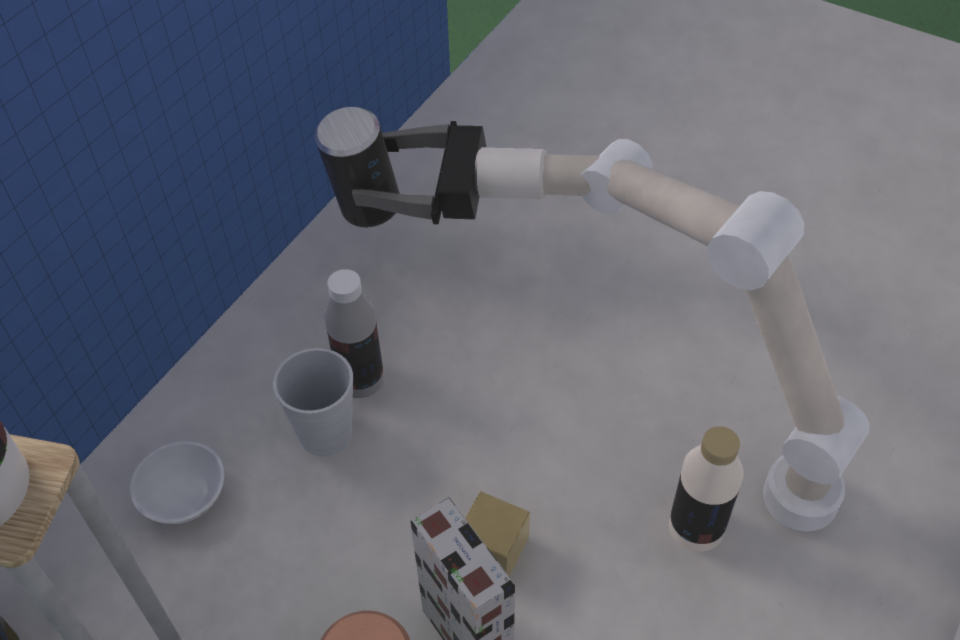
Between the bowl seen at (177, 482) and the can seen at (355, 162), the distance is 0.354m.
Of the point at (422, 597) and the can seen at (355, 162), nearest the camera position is the point at (422, 597).
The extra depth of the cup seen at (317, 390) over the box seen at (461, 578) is 0.264m.
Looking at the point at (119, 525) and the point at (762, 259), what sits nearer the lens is the point at (762, 259).
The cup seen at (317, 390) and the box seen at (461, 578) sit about 0.324m from each other.
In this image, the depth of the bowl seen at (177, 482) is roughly 1.043m.
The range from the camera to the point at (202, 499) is 1.031m.
